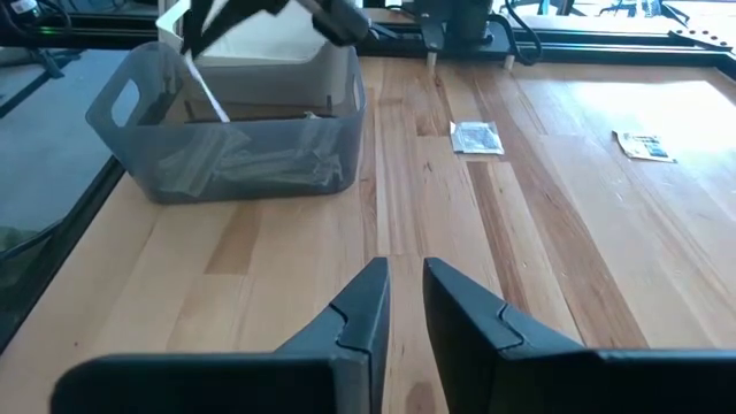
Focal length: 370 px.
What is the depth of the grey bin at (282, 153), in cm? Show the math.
Actual size ≈ 19.2 cm
Edge pixels: (89, 122), (361, 125)
Size in the image = √((361 − 89)² + (125 − 122)²) = 272 px
Distance from the camera = focal length × actual size ÷ size in the image = 370 × 19.2 ÷ 272 = 26.1 cm
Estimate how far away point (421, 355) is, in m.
0.229
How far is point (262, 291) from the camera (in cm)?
25.6
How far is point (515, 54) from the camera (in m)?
0.484
